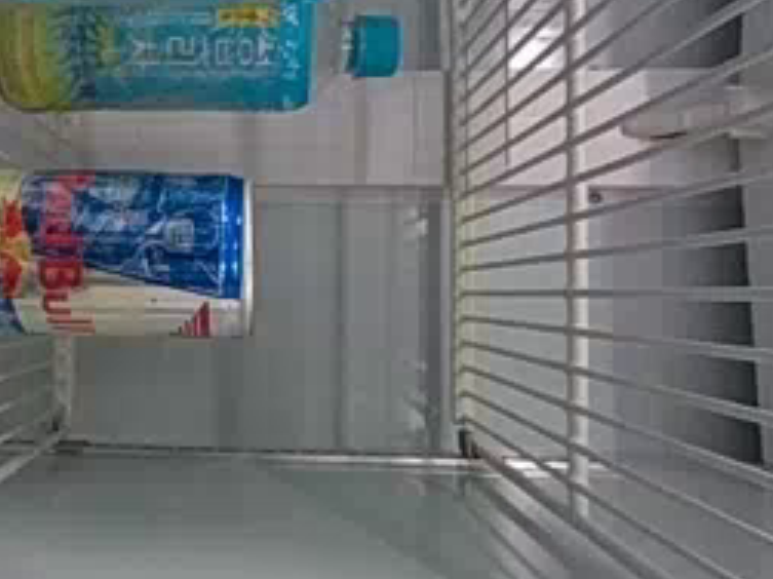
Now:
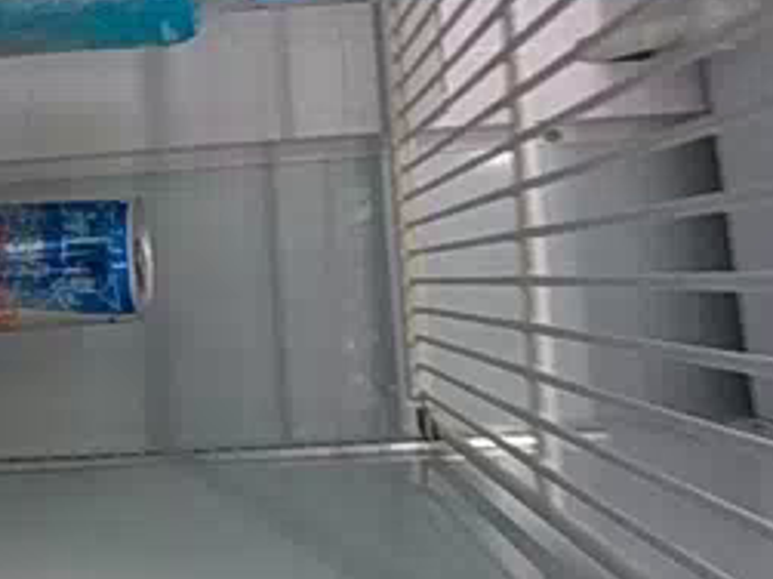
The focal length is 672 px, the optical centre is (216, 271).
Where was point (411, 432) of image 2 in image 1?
[452, 451]
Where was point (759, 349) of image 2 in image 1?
[770, 403]
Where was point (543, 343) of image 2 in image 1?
[581, 382]
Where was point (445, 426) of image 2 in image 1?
[484, 446]
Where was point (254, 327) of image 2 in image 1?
[318, 347]
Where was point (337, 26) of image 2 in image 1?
[412, 89]
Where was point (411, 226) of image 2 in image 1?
[465, 271]
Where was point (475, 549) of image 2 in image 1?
[513, 546]
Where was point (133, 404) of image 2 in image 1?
[207, 406]
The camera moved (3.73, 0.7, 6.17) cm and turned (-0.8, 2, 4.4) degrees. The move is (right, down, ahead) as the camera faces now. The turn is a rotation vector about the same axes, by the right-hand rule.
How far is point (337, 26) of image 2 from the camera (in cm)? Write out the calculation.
In image 1: (412, 89)
Lens distortion: small
Without the rotation = (412, 89) rotated by (0.8, -2, -4.4) degrees = (373, 67)
Disparity in y = 67 − 26 = 41 px
Pixels from centre = 67 − 271 = -204 px
Depth = (focal length × move down − pixels from centre × move ahead) / disparity = (672 × 0.7 − (-204) × 6.17) / 41 = (470.4 − (-1258.68)) / 41 = 1729.08 / 41 = 42.2 cm
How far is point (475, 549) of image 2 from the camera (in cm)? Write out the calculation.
In image 1: (513, 546)
Lens distortion: small
Without the rotation = (513, 546) rotated by (0.8, -2, -4.4) degrees = (503, 509)
Disparity in y = 509 − 549 = -40 px
Pixels from centre = 509 − 271 = 238 px
Depth = (focal length × move down − pixels from centre × move ahead) / disparity = (672 × 0.7 − 238 × 6.17) / (-40) = (470.4 − 1468.46) / (-40) = -998.06 / (-40) = 25.0 cm
